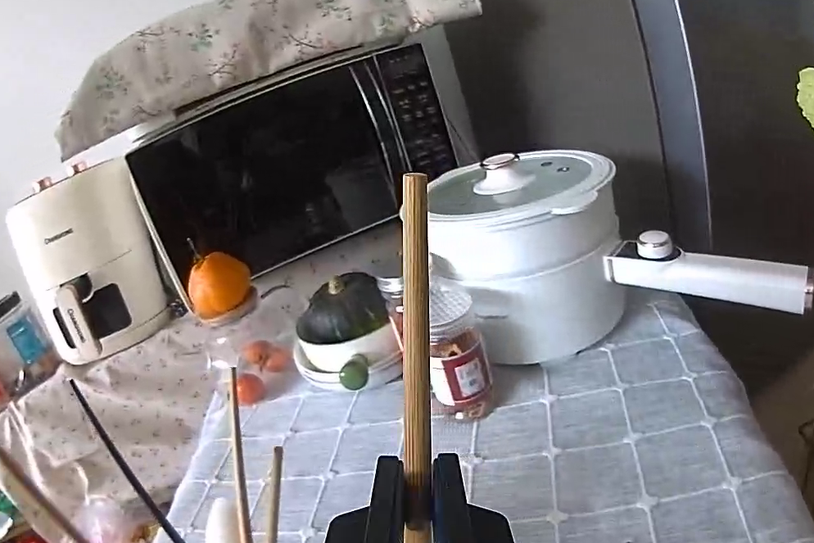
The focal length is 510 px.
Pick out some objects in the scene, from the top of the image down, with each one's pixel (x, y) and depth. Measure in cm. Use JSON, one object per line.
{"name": "black microwave oven", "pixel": [279, 171], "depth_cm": 63.4}
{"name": "white electric cooking pot", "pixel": [530, 236], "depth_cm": 43.1}
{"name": "white air fryer", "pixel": [82, 243], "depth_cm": 60.9}
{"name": "orange pumpkin", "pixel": [218, 282], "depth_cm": 54.7}
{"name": "dark green pumpkin", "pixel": [350, 305], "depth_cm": 56.1}
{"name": "white bowl", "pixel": [379, 346], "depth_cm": 53.0}
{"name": "glass jar", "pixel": [461, 375], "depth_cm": 45.2}
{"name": "red tomato", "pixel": [250, 388], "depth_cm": 61.2}

